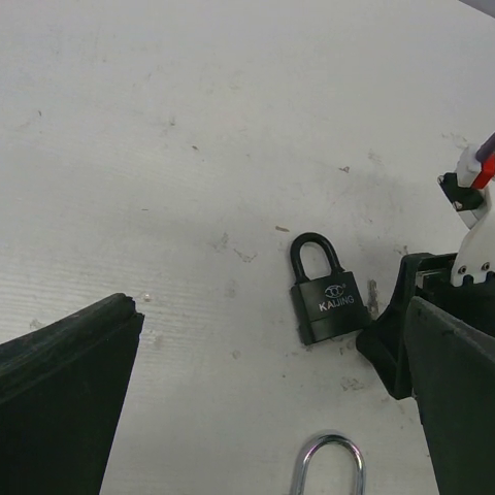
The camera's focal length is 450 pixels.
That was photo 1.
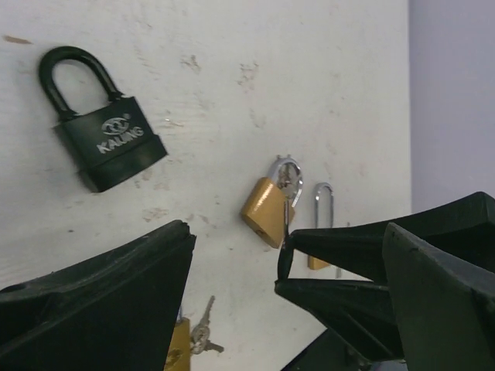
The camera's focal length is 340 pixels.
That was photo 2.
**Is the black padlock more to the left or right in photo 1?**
right

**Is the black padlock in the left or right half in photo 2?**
left

